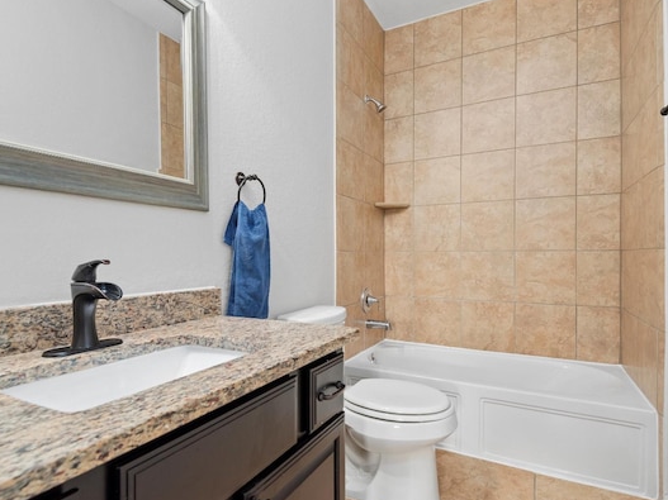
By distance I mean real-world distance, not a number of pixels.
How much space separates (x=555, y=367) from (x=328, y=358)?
1.95 meters

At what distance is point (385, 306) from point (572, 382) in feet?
4.07

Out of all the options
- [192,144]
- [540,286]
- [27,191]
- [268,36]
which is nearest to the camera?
[27,191]

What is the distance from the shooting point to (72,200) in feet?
3.06

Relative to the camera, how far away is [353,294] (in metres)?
2.30

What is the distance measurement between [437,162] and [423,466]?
191 centimetres

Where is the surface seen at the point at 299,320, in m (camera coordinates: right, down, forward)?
(-0.14, 0.29, 1.55)

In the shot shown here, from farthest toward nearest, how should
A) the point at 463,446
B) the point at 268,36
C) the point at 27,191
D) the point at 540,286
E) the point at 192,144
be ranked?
the point at 540,286
the point at 463,446
the point at 268,36
the point at 192,144
the point at 27,191

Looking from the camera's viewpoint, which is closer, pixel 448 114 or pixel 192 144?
pixel 192 144

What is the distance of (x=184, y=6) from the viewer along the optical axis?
1.22 meters

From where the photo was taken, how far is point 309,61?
6.23ft

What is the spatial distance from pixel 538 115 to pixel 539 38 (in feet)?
1.60

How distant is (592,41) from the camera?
2.23 metres

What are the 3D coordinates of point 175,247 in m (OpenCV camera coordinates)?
(-0.49, -0.01, 1.19)

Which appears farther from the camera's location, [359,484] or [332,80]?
[332,80]

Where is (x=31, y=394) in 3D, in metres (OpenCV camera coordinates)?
(-0.54, 0.26, 0.69)

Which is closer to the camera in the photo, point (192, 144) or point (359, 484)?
point (192, 144)

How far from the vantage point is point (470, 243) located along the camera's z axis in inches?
101

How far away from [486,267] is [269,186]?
1.61 metres

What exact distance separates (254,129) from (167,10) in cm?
47

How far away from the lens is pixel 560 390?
2163mm

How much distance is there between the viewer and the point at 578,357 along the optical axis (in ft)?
7.36

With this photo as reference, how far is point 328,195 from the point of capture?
205cm
